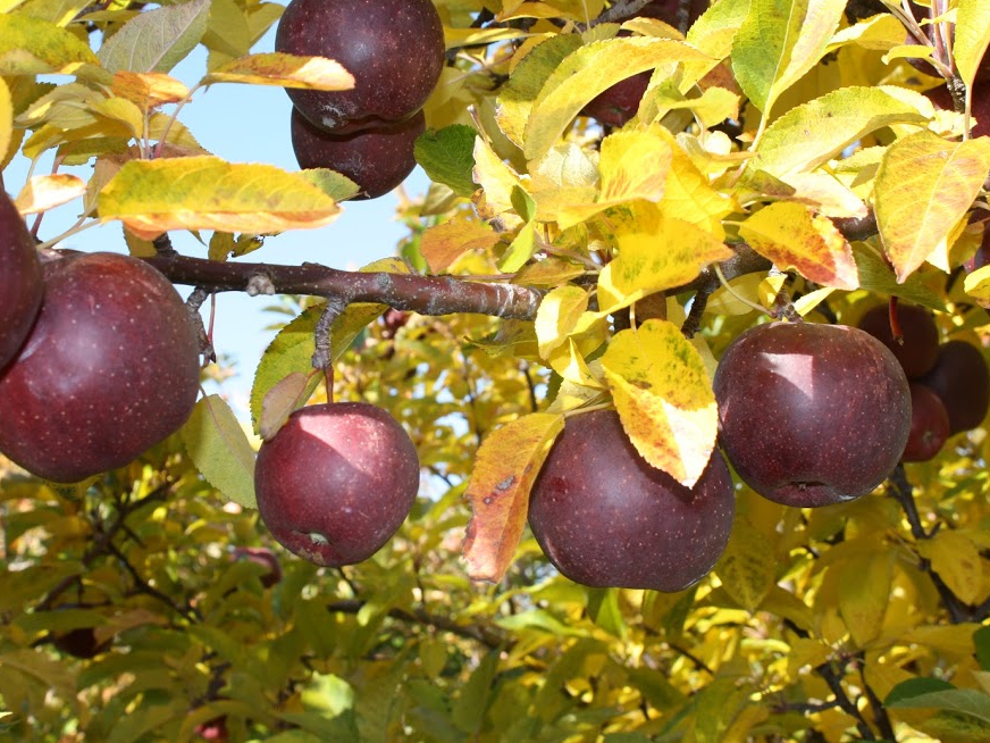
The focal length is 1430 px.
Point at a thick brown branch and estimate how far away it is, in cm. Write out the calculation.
Location: (357, 286)
Edge pixels: (145, 259), (538, 300)
Size in pixels = √((538 - 145)² + (300 - 259)²) = 395 px
Actual size ≈ 14.7 cm
Depth = focal length × actual size / size in pixels = 1430 × 14.7 / 395 = 53.2 cm
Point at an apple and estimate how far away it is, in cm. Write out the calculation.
Location: (93, 370)
Edge pixels: (19, 465), (167, 281)
Size in pixels = √((167 - 19)² + (465 - 281)²) = 236 px
Actual size ≈ 7.8 cm
Depth = focal length × actual size / size in pixels = 1430 × 7.8 / 236 = 47.3 cm
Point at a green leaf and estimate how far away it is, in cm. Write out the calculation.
Location: (157, 38)
Edge pixels: (102, 65), (209, 11)
Size in pixels = √((209 - 102)² + (65 - 11)²) = 120 px
Actual size ≈ 4.3 cm
Depth = focal length × actual size / size in pixels = 1430 × 4.3 / 120 = 51.2 cm
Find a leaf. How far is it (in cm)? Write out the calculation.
Location: (211, 197)
Edge pixels: (99, 194), (333, 201)
Size in pixels = √((333 - 99)² + (201 - 194)²) = 234 px
Actual size ≈ 7.2 cm
Depth = focal length × actual size / size in pixels = 1430 × 7.2 / 234 = 44.0 cm
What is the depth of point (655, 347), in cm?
49.7
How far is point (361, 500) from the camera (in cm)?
52.5
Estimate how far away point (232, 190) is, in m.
0.438
